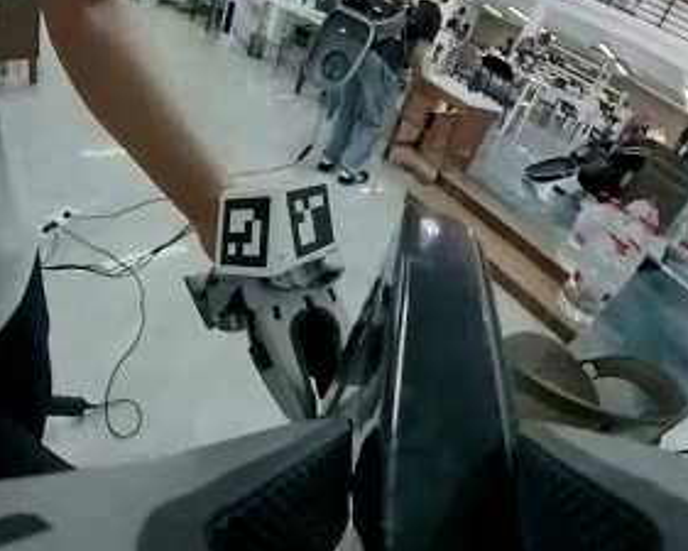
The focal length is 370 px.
estimated depth of the point at (130, 243): 160.2 centimetres
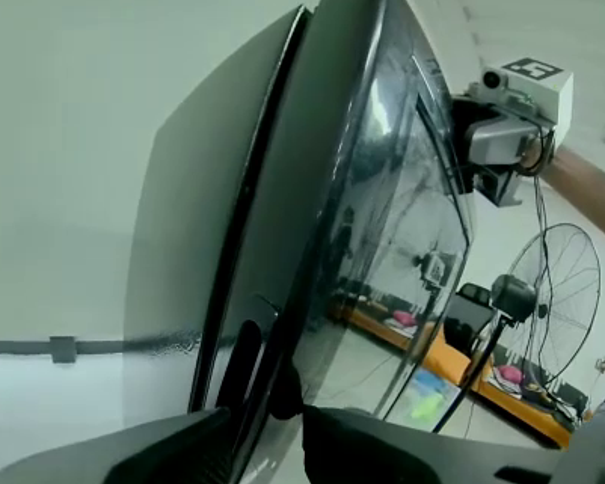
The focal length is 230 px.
estimated depth of the point at (122, 242): 52.1 centimetres
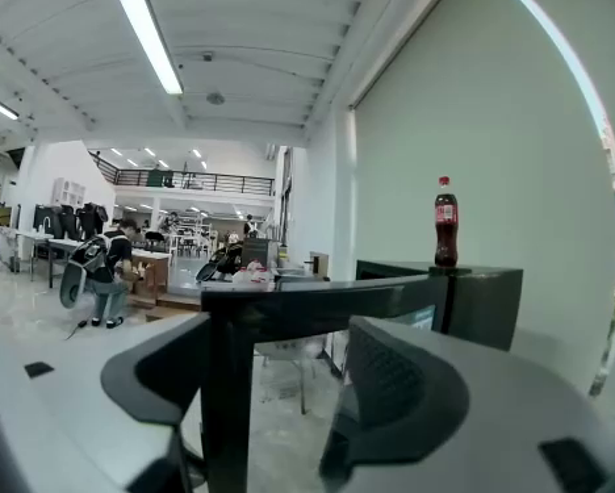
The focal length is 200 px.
estimated depth of the point at (326, 232): 205.8 centimetres
